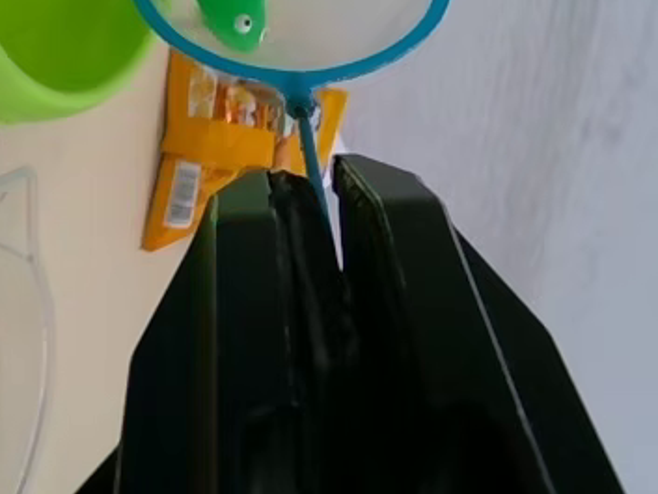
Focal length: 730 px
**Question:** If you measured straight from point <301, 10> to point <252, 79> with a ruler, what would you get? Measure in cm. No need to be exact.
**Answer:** 3

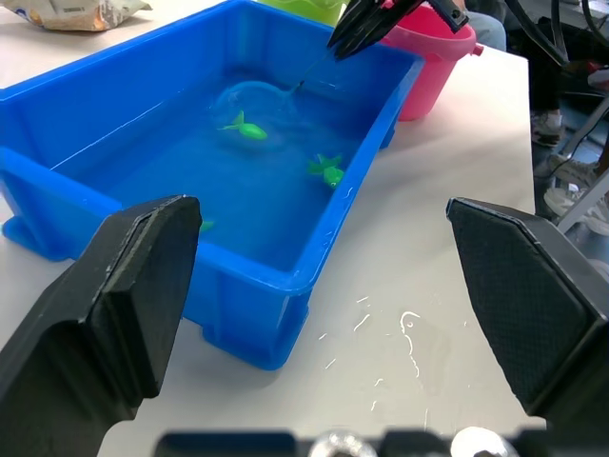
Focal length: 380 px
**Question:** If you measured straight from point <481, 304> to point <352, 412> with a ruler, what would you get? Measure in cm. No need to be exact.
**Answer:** 12

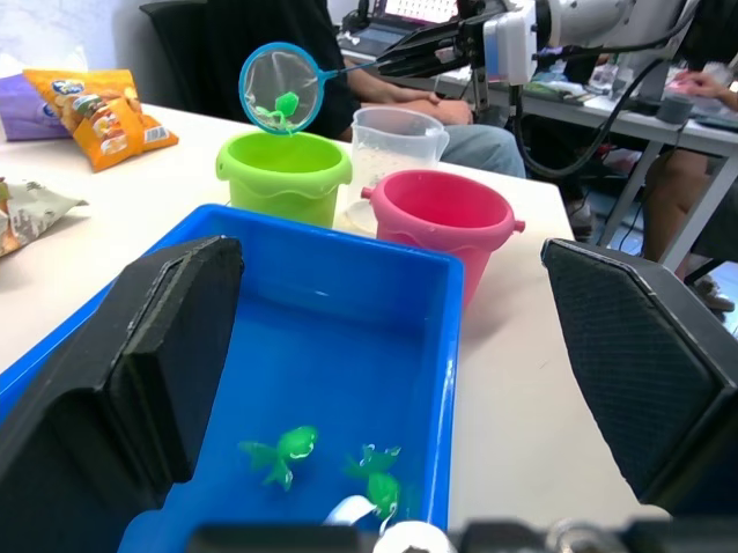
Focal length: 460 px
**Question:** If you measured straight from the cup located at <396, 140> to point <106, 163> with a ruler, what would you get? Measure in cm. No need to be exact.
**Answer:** 35

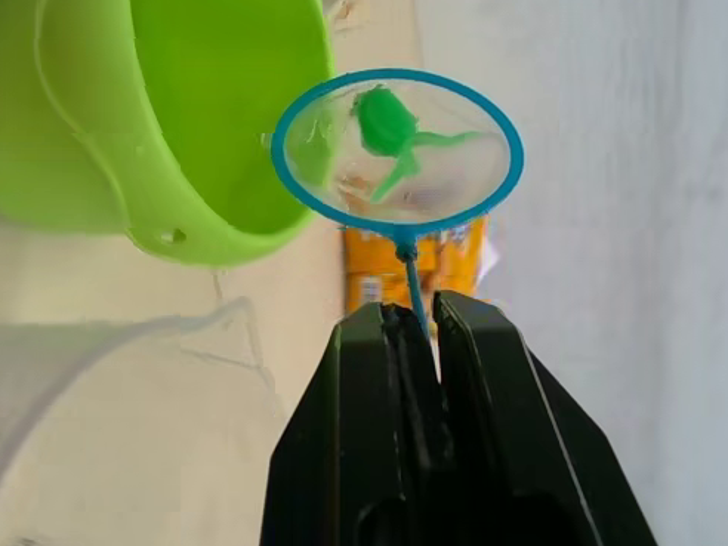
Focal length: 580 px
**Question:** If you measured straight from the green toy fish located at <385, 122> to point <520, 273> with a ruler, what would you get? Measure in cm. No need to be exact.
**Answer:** 55

